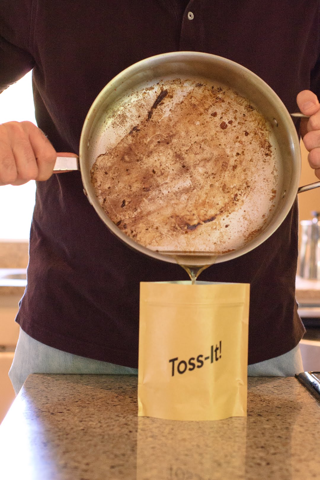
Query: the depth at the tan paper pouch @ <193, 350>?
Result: 93.2 centimeters
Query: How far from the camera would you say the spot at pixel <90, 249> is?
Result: 121.6 centimeters
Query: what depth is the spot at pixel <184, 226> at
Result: 110.0 centimeters
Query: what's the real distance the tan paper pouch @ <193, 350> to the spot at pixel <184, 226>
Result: 23.4 centimeters
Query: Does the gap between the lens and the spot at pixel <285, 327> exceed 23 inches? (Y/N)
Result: Y
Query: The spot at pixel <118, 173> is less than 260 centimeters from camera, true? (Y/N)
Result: Y
